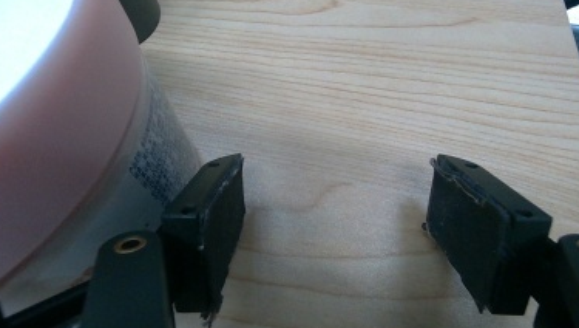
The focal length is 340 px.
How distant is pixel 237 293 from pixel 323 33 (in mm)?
114

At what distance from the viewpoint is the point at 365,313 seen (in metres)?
0.093

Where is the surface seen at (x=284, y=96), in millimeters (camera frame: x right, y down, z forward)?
(-2, -27, 133)

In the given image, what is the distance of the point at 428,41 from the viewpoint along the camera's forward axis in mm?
145

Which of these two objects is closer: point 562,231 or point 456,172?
point 456,172

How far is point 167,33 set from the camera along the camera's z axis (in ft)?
0.508

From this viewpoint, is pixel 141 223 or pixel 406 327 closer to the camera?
pixel 141 223

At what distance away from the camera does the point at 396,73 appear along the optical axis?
13.7 cm

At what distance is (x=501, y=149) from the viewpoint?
0.383ft

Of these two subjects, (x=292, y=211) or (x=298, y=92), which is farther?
(x=298, y=92)

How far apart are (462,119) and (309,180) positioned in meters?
0.063

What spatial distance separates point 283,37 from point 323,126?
0.168 feet

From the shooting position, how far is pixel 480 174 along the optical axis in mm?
79

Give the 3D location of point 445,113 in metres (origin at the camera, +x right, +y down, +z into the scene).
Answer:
(0.060, -0.019, 0.126)

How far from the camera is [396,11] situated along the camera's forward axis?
15.6 cm

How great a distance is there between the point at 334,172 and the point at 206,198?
57mm

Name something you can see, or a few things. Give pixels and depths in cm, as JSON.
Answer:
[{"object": "round pink-lidded tub", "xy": [45, 135], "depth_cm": 4.9}]

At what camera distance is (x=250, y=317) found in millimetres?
94
